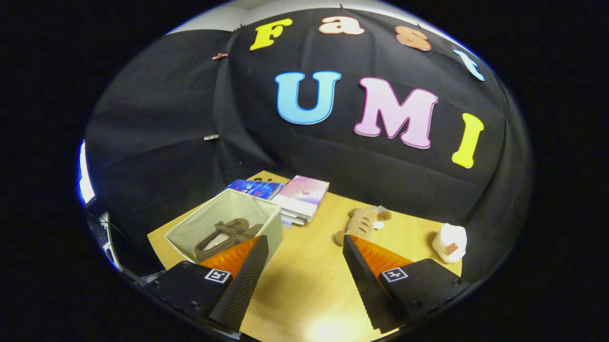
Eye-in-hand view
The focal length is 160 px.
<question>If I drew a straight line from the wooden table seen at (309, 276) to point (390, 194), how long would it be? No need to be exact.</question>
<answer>0.58 m</answer>
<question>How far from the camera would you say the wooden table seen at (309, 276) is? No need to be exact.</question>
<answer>0.35 m</answer>
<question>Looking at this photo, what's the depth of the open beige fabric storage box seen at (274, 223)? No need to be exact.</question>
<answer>0.38 m</answer>
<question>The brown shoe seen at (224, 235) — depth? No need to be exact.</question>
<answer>0.41 m</answer>
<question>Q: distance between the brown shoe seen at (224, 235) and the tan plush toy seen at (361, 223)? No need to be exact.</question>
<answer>0.45 m</answer>
